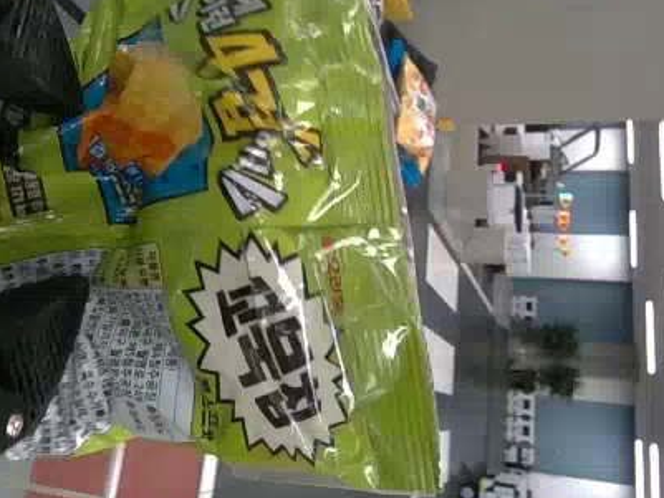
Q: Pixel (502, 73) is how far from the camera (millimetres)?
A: 1830
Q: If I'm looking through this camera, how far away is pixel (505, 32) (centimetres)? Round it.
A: 164
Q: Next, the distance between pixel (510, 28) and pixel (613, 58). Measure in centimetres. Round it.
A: 30
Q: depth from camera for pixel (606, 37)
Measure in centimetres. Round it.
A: 161
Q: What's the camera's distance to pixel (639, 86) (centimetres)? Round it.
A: 182
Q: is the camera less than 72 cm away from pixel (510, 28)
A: no
